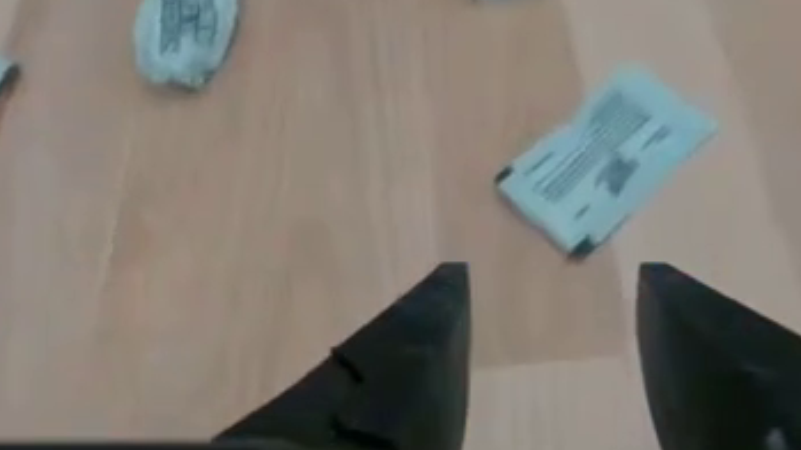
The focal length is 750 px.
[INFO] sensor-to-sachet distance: 215 millimeters.
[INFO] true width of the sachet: 33 millimeters.
